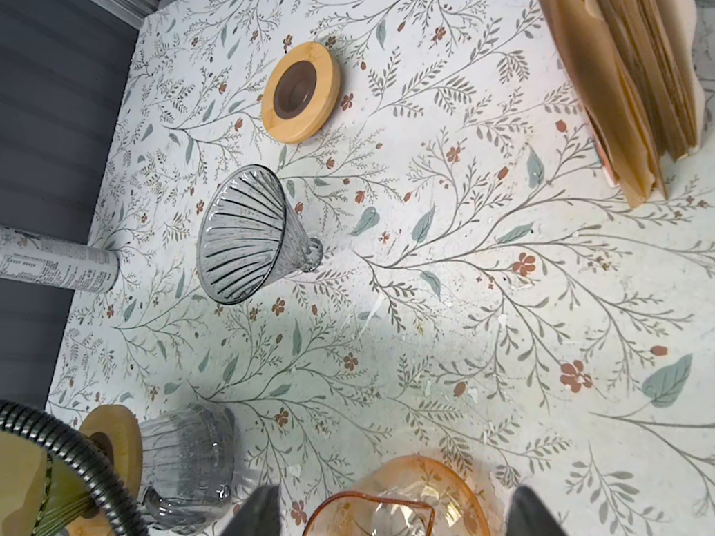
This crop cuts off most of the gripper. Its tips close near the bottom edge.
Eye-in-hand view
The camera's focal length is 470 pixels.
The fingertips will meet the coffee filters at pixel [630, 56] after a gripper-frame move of 127 mm to the right, 61 mm up and 196 mm forward.
